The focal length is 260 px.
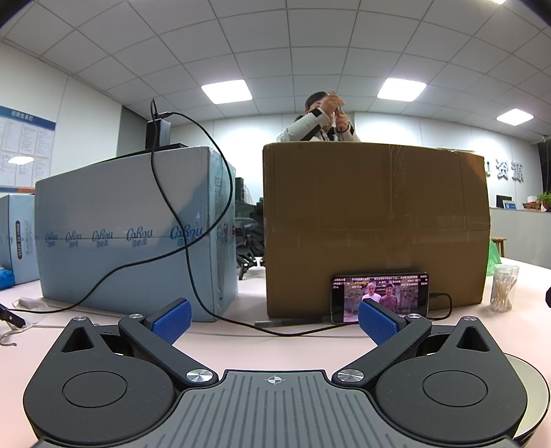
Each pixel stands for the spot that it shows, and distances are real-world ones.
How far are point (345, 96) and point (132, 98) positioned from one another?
302.8 centimetres

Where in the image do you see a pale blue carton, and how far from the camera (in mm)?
[137,234], 380 mm

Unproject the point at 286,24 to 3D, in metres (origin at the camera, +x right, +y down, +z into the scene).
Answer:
(0.093, -1.913, 1.721)

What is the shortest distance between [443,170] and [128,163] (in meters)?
0.54

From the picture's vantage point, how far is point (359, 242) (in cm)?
38.2

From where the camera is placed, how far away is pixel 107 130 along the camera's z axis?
2.67 meters

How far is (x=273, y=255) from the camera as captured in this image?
0.40m

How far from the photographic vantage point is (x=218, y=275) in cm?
40.0

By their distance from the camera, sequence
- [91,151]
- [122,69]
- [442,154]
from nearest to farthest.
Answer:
[442,154]
[122,69]
[91,151]

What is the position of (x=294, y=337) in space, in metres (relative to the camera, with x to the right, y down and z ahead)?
(0.025, 0.136, 0.336)

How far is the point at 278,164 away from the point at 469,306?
0.43m

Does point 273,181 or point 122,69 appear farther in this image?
point 122,69

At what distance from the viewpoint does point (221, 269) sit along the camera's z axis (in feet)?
1.36

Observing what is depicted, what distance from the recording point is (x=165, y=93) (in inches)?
112.71

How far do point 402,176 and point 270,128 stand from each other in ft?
13.32

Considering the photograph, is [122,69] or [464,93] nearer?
[122,69]

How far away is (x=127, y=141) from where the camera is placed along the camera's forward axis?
315.7 centimetres

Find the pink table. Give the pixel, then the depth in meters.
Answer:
(275, 348), 0.307 meters

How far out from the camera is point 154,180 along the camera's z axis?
0.37 m

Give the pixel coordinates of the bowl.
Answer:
(531, 382)
